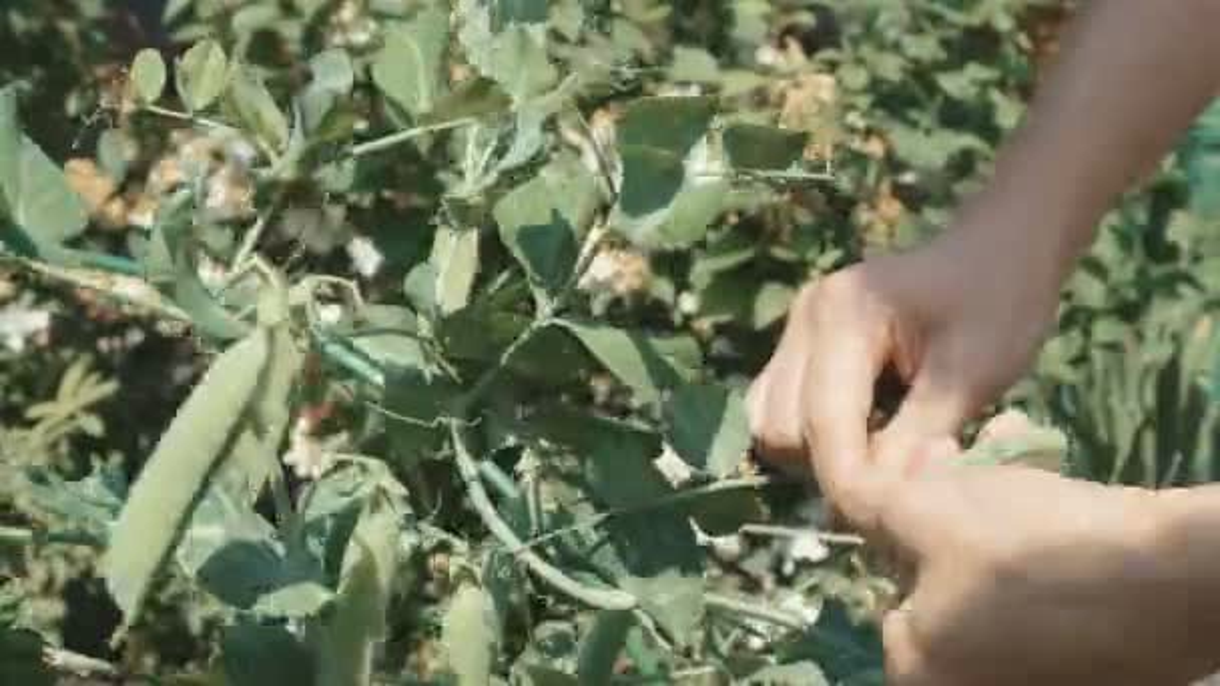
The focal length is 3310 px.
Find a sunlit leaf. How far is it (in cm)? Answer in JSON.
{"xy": [639, 358], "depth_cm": 95.9}
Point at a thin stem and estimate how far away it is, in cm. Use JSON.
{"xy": [655, 506], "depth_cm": 98.5}
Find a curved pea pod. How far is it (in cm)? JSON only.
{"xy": [181, 472], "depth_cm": 77.0}
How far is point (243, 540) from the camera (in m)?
0.890
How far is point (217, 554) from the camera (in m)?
0.886
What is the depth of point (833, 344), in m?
1.032
